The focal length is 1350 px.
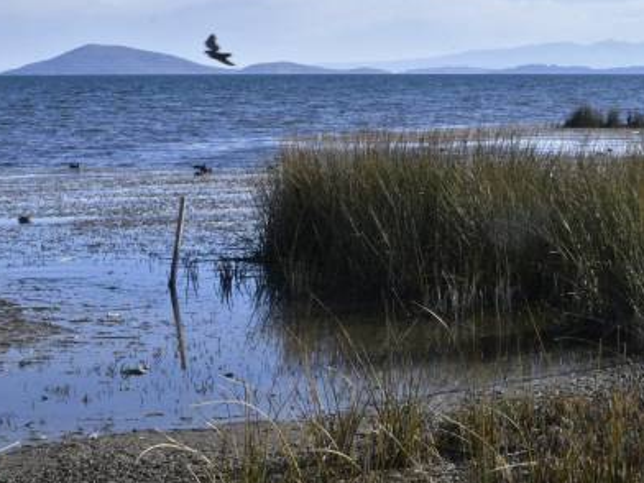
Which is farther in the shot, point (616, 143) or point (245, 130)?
point (245, 130)

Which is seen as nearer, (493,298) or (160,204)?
(493,298)

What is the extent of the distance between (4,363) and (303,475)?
4.48 metres

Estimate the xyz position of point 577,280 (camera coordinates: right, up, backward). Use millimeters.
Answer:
(2136, -324, -11302)

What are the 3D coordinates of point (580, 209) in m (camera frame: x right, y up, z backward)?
(2.20, 0.27, -11.50)

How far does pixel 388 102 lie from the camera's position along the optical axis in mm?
75382

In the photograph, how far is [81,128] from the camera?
48097 millimetres

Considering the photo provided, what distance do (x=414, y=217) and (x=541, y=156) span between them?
201 cm

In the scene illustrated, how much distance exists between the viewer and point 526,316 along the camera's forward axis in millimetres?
11729

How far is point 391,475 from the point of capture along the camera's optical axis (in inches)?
257

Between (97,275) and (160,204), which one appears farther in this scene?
(160,204)

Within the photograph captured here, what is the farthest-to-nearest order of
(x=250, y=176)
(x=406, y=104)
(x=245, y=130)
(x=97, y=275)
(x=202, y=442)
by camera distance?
(x=406, y=104)
(x=245, y=130)
(x=250, y=176)
(x=97, y=275)
(x=202, y=442)

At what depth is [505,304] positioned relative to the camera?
11.9 metres

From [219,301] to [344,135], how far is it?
3095 millimetres

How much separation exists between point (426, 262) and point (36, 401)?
4.75 meters

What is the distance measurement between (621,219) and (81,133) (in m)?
36.3

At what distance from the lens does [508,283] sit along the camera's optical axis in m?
11.7

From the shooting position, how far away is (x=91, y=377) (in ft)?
32.3

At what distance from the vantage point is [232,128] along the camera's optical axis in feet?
166

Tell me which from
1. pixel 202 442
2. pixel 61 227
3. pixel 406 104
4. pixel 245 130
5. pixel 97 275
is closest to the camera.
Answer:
pixel 202 442

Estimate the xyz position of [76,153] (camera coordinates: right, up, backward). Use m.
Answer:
(-6.80, 2.43, -37.15)

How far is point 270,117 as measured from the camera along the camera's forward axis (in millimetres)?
58806

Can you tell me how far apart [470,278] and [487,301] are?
0.29 meters
